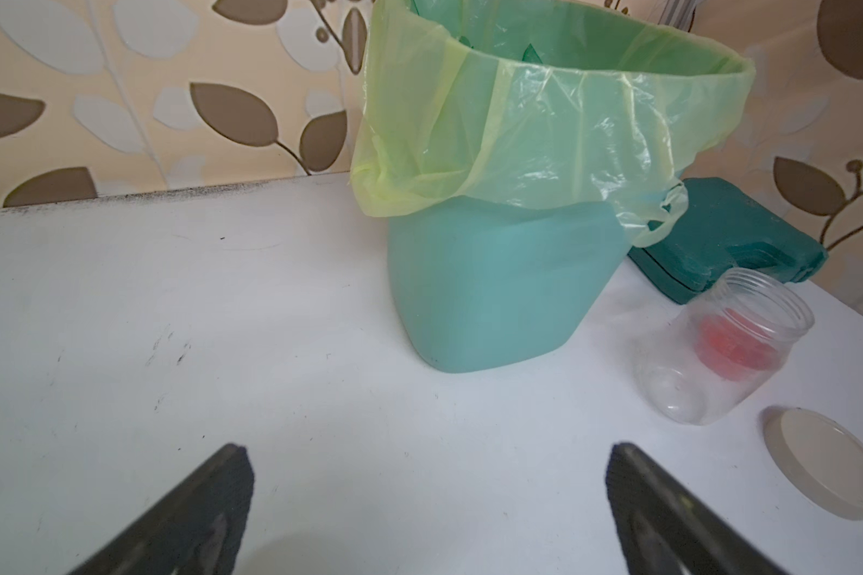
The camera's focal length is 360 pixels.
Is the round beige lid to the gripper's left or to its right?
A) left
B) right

B

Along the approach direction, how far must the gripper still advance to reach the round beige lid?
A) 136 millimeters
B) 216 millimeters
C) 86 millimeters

A

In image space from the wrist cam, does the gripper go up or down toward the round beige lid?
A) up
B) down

B

